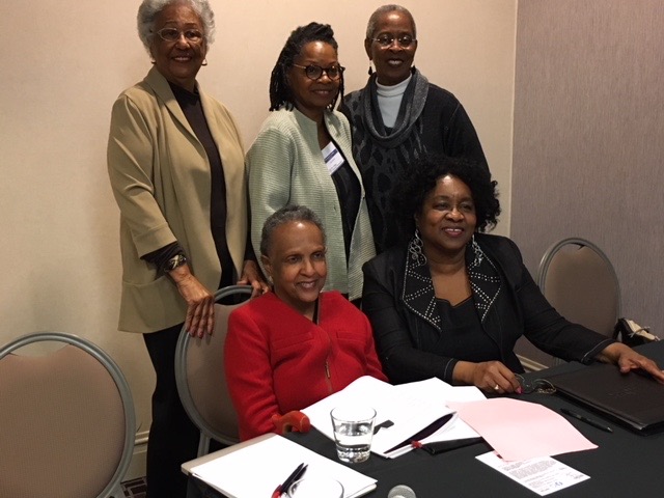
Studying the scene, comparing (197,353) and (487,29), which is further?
(487,29)

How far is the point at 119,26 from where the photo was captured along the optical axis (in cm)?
252

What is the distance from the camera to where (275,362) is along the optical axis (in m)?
1.70

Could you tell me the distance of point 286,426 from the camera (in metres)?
1.42

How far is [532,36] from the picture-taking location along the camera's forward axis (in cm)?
339

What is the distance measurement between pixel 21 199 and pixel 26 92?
39 centimetres

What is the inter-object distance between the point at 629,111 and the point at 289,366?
2070mm

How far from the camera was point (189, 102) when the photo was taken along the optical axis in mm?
2111

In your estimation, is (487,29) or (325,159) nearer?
(325,159)

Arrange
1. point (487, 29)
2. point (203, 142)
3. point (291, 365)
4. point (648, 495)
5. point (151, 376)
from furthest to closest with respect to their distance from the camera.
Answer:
point (487, 29) > point (151, 376) > point (203, 142) > point (291, 365) > point (648, 495)

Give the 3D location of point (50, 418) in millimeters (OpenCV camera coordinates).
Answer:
(-680, 409, 1613)

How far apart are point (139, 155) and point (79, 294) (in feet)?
3.00

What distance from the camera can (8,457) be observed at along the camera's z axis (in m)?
1.54

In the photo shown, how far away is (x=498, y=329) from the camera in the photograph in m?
2.01

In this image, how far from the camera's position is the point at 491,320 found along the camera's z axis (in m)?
2.01

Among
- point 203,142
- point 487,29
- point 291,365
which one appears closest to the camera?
point 291,365

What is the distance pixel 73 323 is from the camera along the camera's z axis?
263 centimetres

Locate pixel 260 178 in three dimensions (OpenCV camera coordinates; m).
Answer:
(-0.22, -0.22, 2.08)

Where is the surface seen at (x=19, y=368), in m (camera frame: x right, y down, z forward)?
(-0.75, 0.29, 1.60)

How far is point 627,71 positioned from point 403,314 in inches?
67.4

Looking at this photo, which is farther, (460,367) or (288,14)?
(288,14)

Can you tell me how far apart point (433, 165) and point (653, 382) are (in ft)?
2.93

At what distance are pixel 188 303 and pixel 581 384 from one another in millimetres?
1078
